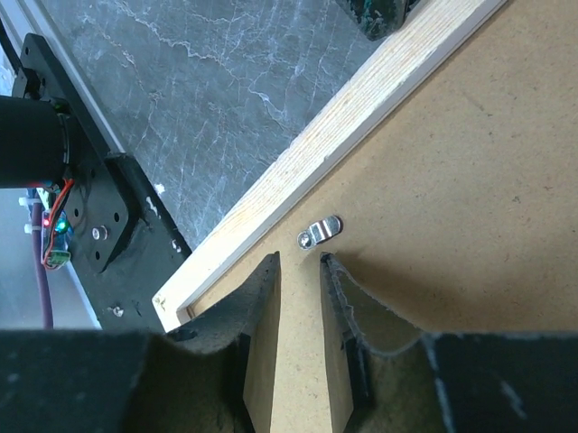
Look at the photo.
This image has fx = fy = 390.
(1) The brown backing board seen at x=507, y=198 right of the gripper? Write 1 for yes and 0 for no.
Solution: 1
